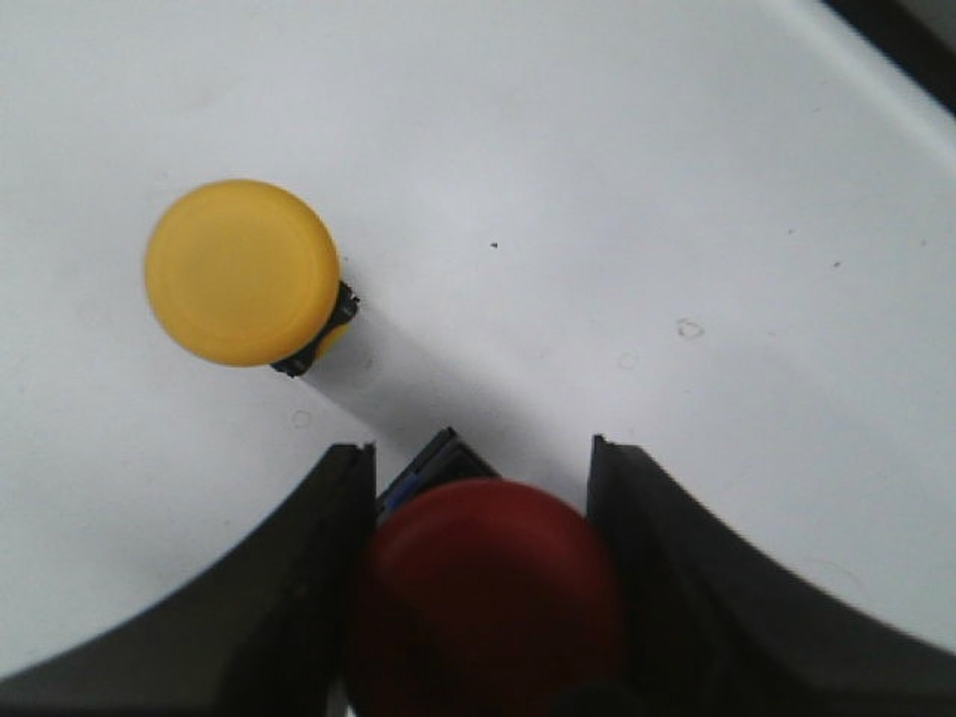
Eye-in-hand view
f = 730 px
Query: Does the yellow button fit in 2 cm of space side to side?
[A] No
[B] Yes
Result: A
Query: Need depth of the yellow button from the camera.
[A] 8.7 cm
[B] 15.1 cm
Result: B
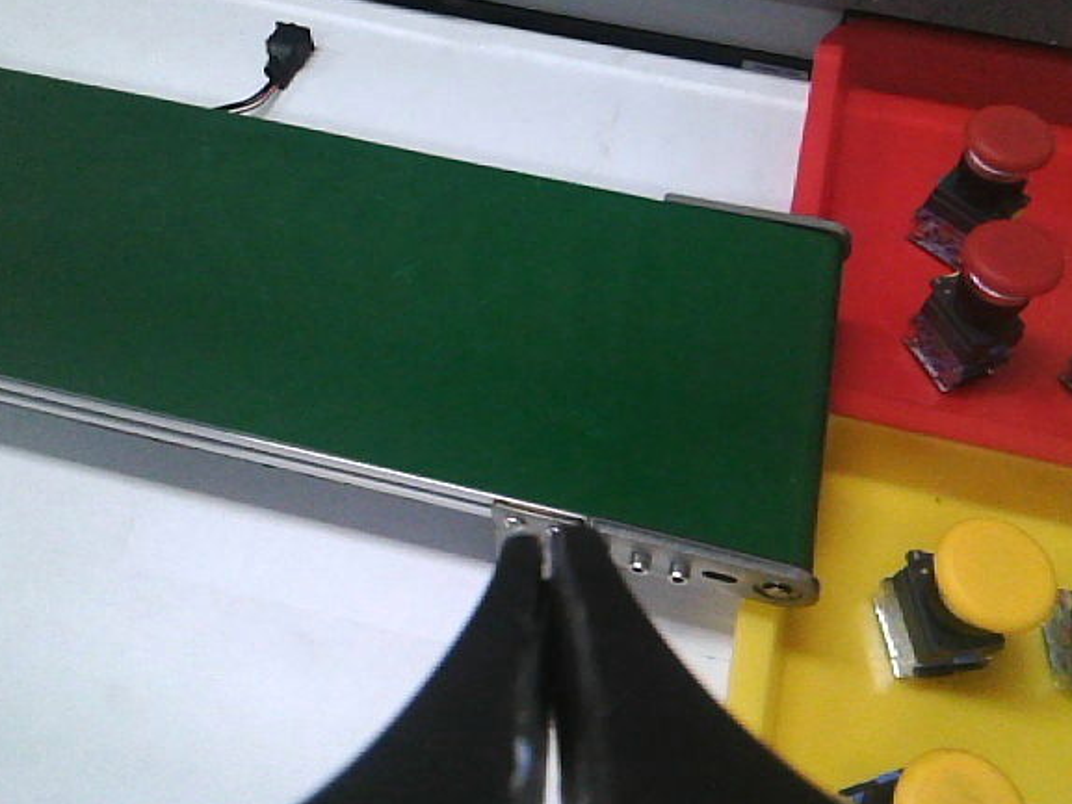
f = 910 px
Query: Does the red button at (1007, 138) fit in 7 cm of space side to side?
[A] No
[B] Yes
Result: B
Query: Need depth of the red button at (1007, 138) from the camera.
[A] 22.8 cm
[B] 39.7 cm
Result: B
